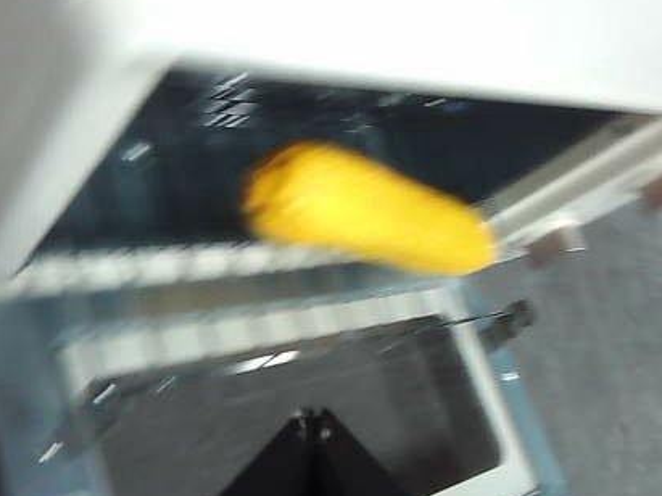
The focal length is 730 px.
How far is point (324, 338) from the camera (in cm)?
40.6
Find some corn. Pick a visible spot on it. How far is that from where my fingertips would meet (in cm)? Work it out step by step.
Where the fingertips would meet: pixel (319, 463), depth ≈ 12.3 cm
Corn: pixel (368, 208), depth ≈ 28.3 cm
Ahead = object depth - fingertip depth = 28.3 - 12.3 = 16.0 cm
Right of the fingertips ≈ 2.0 cm
Down from the fingertips ≈ -6.0 cm
Straight-line distance = sqrt(ahead^2 + right^2 + down^2) = sqrt(16.0^2 + 2.0^2 + (-6.0)^2) = 17.2 cm
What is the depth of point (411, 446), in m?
0.412
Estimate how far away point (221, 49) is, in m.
0.155
